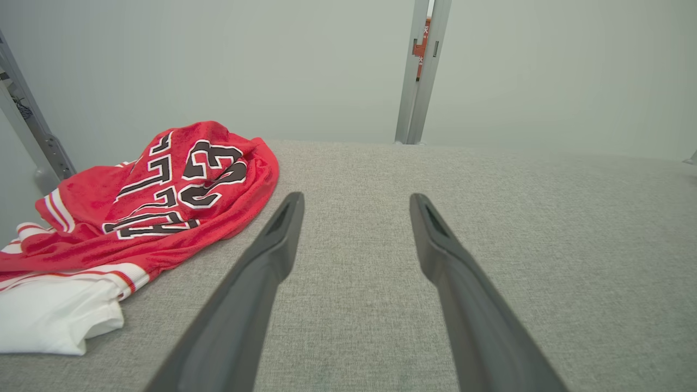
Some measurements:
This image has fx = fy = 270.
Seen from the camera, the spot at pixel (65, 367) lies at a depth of 151 mm.
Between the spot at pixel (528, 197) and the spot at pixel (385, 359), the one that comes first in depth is the spot at pixel (385, 359).
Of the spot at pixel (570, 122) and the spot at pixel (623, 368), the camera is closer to the spot at pixel (623, 368).
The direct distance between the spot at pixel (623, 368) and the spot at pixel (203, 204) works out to 335 mm.
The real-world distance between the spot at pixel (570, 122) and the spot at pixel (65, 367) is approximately 1039 mm.
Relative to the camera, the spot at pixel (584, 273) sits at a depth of 221 mm.
